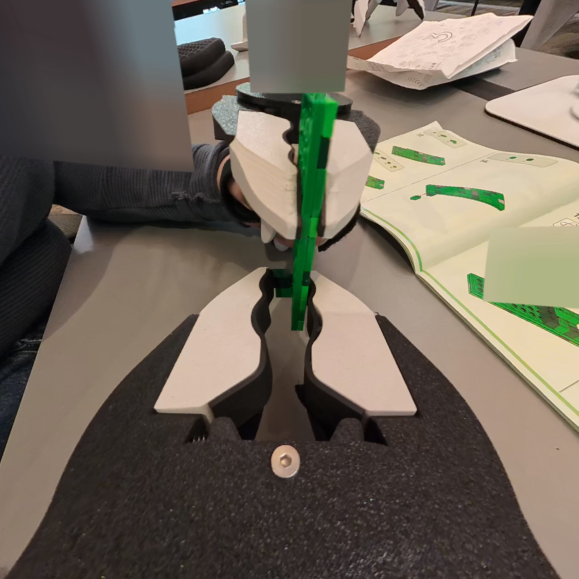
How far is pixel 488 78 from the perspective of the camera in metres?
0.39

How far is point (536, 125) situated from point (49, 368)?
1.780ft

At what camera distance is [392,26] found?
54.5 cm

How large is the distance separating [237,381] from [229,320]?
2.8 centimetres

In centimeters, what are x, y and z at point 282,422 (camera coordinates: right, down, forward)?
(-0.4, 8.0, 14.6)

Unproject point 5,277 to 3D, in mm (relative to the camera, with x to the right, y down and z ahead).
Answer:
(-239, -9, 206)

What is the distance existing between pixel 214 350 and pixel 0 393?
0.26 m

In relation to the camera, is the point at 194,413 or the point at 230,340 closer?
the point at 194,413

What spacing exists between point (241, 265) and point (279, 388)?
4.58 inches

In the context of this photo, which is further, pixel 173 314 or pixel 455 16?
pixel 455 16

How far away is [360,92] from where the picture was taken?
428 mm

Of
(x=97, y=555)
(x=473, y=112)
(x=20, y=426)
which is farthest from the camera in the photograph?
(x=473, y=112)

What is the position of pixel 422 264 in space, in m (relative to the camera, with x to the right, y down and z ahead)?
(0.103, -0.019, 0.193)

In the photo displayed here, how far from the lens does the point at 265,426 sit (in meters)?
0.15

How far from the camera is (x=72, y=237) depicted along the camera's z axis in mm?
348

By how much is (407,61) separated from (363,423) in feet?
1.65

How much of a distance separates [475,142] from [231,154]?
0.33 m

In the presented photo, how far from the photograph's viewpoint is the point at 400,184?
25.9 cm

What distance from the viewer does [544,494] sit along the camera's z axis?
114 mm

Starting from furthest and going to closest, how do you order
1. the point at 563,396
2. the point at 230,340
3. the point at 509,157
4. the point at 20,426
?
the point at 509,157 → the point at 20,426 → the point at 563,396 → the point at 230,340

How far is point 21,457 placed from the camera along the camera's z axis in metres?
0.15

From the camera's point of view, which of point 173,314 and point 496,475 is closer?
point 496,475

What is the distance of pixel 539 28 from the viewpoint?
62.56 inches
